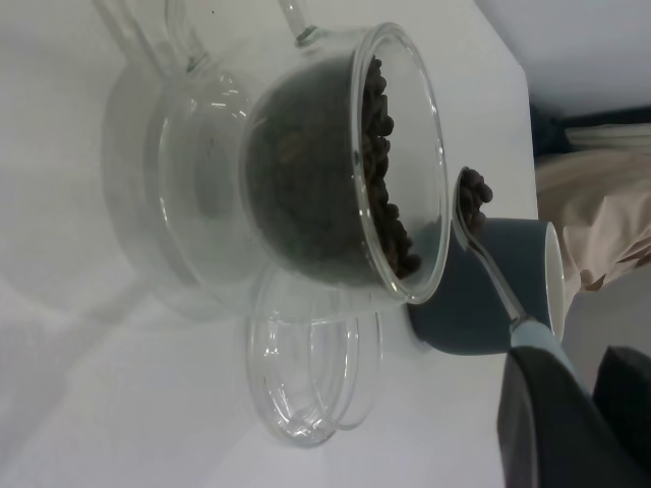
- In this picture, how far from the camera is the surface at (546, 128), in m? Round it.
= 1.14
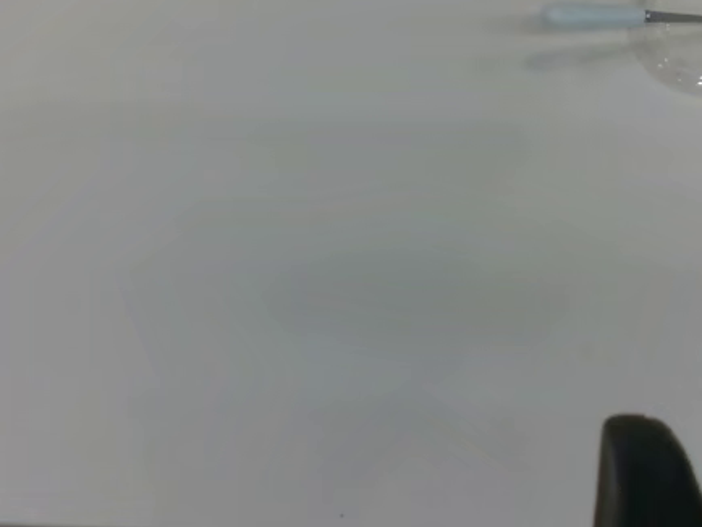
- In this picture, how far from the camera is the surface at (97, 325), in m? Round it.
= 0.51
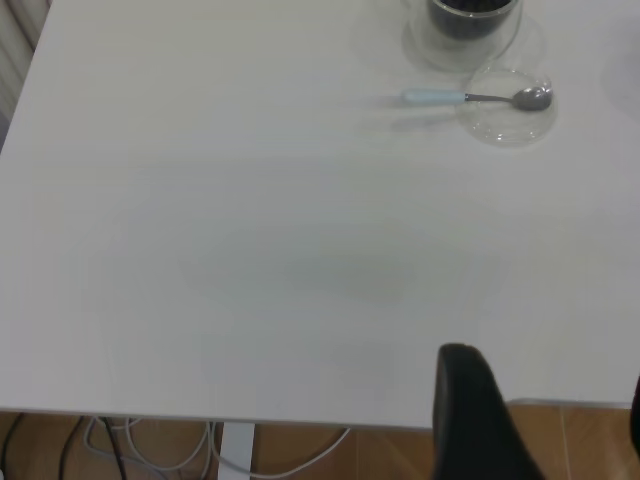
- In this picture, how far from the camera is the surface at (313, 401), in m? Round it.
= 0.46
